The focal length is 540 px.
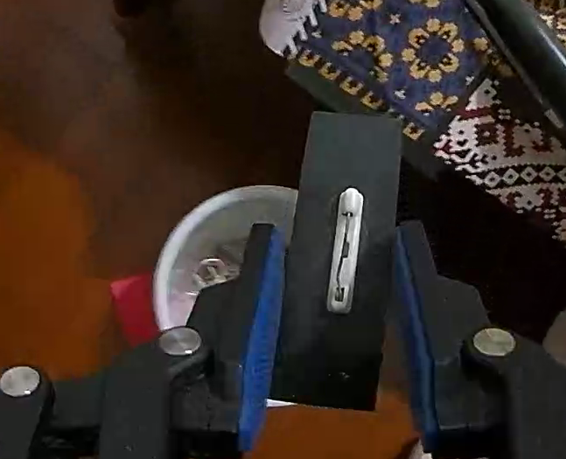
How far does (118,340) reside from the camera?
1.963 ft

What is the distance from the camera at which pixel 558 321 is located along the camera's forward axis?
64.8 centimetres

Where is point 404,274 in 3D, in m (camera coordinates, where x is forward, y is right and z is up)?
(0.104, 0.023, -0.009)

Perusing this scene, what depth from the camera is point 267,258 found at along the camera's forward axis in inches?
4.34

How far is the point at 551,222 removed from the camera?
1.209 ft

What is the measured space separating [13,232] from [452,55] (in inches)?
20.98

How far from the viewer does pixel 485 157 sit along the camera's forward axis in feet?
1.161

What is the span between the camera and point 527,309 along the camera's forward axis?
660mm

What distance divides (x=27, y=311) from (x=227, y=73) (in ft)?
1.291

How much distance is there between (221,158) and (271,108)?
0.304 feet

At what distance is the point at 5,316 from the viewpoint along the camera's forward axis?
1.906 feet

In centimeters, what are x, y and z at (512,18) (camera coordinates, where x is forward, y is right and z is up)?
(11.8, 5.7, 5.1)

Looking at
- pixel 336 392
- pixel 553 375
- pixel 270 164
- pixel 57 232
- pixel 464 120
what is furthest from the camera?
pixel 270 164

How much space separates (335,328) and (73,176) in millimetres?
573

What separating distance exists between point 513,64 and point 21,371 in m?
0.127

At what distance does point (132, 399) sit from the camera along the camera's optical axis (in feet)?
0.242

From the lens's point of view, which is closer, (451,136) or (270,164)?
(451,136)

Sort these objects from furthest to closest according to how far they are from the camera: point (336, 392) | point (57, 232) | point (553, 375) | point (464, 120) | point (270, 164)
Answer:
point (270, 164)
point (57, 232)
point (464, 120)
point (336, 392)
point (553, 375)

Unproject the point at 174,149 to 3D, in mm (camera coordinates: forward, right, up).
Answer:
(645, -133, 95)

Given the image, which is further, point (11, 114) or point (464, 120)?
point (11, 114)

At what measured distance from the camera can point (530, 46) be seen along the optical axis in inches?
4.58

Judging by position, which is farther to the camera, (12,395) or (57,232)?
(57,232)

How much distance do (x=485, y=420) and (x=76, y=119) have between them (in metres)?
0.650
